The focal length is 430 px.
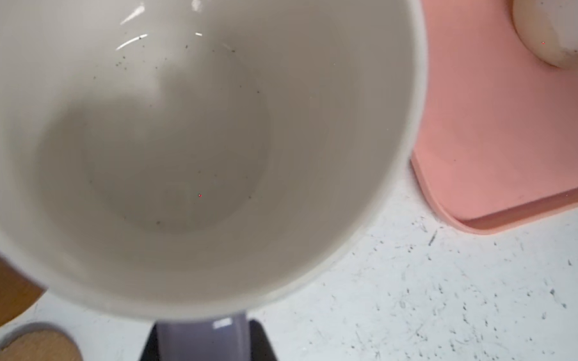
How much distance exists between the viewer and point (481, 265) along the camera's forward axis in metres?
0.321

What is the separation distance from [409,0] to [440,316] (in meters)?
0.256

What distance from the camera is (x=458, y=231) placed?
0.320m

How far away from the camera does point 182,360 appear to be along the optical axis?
0.242 feet

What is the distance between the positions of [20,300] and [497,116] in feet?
1.084

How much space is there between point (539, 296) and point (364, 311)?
0.123 m

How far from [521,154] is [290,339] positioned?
0.208 m

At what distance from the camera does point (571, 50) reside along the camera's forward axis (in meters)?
0.345

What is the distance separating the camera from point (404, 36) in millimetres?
80

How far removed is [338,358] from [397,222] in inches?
3.37

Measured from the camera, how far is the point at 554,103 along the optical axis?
369mm

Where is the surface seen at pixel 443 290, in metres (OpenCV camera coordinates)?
(0.091, 0.059, 0.307)

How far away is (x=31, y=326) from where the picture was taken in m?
0.216

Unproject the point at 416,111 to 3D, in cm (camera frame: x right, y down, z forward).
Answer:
(2.0, -1.1, 7.6)

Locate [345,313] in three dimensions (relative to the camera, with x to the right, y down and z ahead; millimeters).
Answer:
(29, 69, 281)

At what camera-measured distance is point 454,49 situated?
13.66 inches

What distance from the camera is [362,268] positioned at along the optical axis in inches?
11.41
